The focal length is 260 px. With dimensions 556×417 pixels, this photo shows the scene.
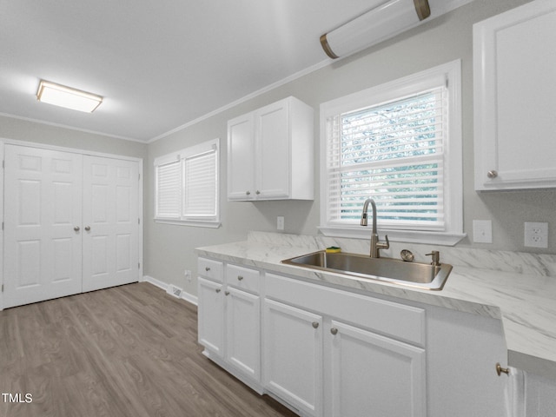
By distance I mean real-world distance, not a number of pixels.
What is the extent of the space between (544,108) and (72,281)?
5201 millimetres

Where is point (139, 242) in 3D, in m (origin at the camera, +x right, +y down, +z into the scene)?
(-2.41, 0.60, 4.59)

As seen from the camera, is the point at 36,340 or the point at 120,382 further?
the point at 36,340

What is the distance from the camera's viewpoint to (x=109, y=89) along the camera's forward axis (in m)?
2.72

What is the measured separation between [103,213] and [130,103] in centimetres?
200

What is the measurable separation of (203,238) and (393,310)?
2736 mm

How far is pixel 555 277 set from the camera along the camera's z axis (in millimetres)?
1268

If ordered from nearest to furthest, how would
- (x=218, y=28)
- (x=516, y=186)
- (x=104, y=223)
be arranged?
(x=516, y=186)
(x=218, y=28)
(x=104, y=223)

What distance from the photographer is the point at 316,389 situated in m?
1.45

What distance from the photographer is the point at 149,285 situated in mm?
4391

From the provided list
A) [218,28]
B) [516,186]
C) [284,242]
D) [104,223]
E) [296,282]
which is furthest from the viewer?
[104,223]

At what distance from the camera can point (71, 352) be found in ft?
7.71

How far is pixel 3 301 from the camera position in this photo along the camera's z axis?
337 centimetres

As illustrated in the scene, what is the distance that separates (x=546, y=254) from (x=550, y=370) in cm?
105

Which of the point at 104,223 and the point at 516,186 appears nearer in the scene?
the point at 516,186

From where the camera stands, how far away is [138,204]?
460cm

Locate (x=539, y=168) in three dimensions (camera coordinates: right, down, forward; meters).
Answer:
(1.09, -0.17, 1.10)

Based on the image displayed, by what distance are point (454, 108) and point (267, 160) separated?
1319 mm

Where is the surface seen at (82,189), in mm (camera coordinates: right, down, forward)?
(-2955, -283, 4004)

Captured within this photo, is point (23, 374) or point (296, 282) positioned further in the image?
point (23, 374)

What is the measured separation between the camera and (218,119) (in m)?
3.28

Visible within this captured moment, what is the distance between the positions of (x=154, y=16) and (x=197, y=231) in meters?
2.43

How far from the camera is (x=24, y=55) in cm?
211
